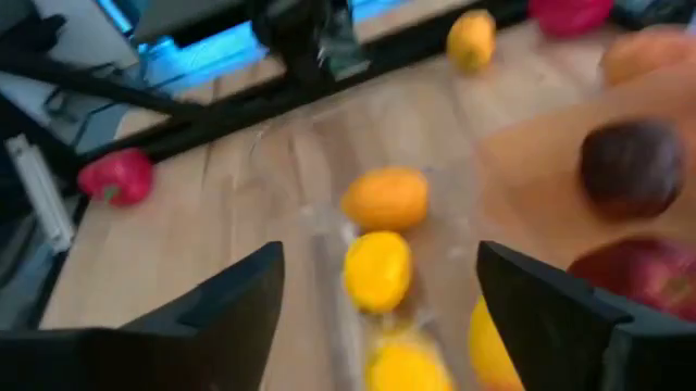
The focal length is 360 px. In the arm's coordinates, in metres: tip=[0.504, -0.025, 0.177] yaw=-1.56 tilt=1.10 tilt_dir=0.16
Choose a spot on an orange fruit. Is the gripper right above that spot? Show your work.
Orange fruit: pixel (385, 197)
Going straight down, the gripper lands at: (439, 380)
Error right in the picture ~ -0.023 m
Error up in the picture ~ 0.135 m
Picture right, in the arm's axes = (cos(yaw), sin(yaw)) = (cos(-1.56), sin(-1.56)) = (0.011, -1.000)
Picture up, in the arm's axes = (-sin(yaw), cos(yaw)) = (1.000, 0.011)
Move = error right * picture right + error up * picture up = -0.023 * (0.011, -1.000) + 0.135 * (1.000, 0.011) = (0.135, 0.024) m
New position = tip + move = (0.504, -0.025) + (0.135, 0.024) = (0.639, -0.001) m
Distance to move = sqrt(0.135**2 + 0.024**2) = 0.137 m
Lined up (within 0.02 m)? 0.137 >= 0.02, so no
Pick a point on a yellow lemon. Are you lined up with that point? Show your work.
Yellow lemon: pixel (377, 255)
Going straight down, the gripper lands at: (439, 380)
Error right in the picture ~ -0.032 m
Error up in the picture ~ 0.084 m
Picture right, in the arm's axes = (cos(yaw), sin(yaw)) = (cos(-1.56), sin(-1.56)) = (0.011, -1.000)
Picture up, in the arm's axes = (-sin(yaw), cos(yaw)) = (1.000, 0.011)
Move = error right * picture right + error up * picture up = -0.032 * (0.011, -1.000) + 0.084 * (1.000, 0.011) = (0.084, 0.033) m
New position = tip + move = (0.504, -0.025) + (0.084, 0.033) = (0.588, 0.008) m
Distance to move = sqrt(0.084**2 + 0.033**2) = 0.090 m
Lined up (within 0.02 m)? 0.090 >= 0.02, so no
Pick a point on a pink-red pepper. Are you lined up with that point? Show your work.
Pink-red pepper: pixel (567, 17)
Going straight down, the gripper lands at: (439, 380)
Error right in the picture ~ 0.200 m
Error up in the picture ~ 0.363 m
Picture right, in the arm's axes = (cos(yaw), sin(yaw)) = (cos(-1.56), sin(-1.56)) = (0.011, -1.000)
Picture up, in the arm's axes = (-sin(yaw), cos(yaw)) = (1.000, 0.011)
Move = error right * picture right + error up * picture up = 0.200 * (0.011, -1.000) + 0.363 * (1.000, 0.011) = (0.365, -0.196) m
New position = tip + move = (0.504, -0.025) + (0.365, -0.196) = (0.869, -0.221) m
Distance to move = sqrt(0.365**2 + (-0.196)**2) = 0.414 m
Lined up (within 0.02 m)? 0.414 >= 0.02, so no
